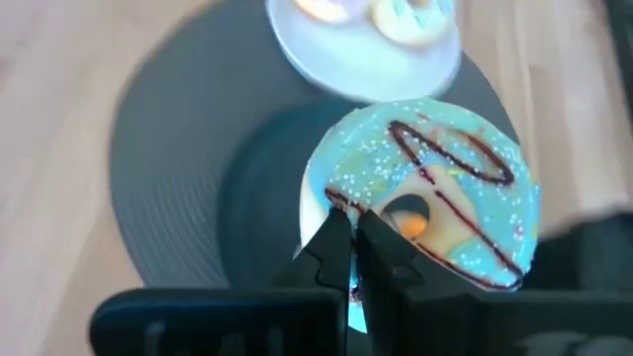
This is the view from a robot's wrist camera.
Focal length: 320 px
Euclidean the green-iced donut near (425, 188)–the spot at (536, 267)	6.3 in
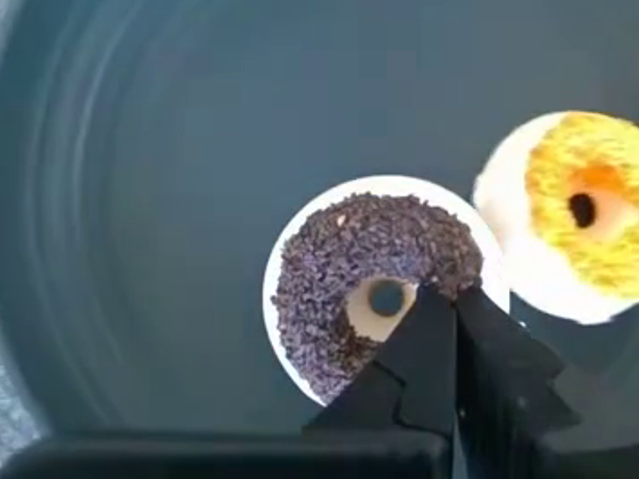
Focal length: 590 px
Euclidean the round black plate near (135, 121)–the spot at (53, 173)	0.9 in
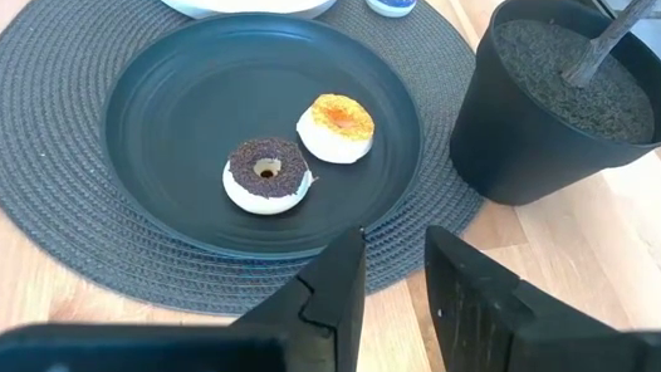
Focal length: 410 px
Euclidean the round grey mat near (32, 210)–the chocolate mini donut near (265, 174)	5.1 in
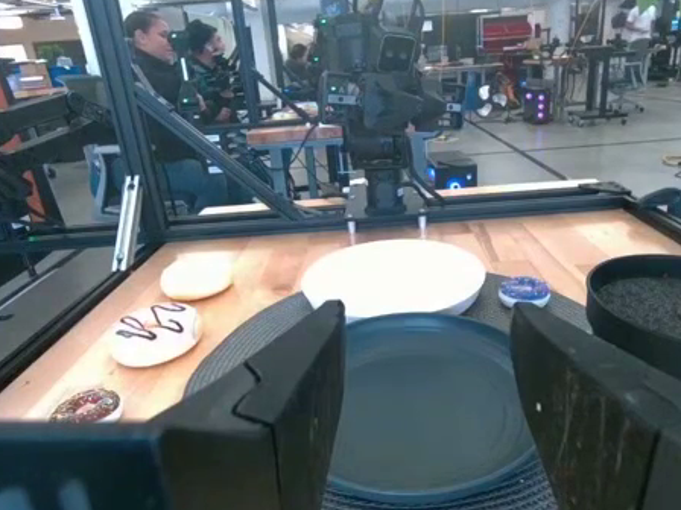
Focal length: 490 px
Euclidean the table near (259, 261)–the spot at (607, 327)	18.9 in
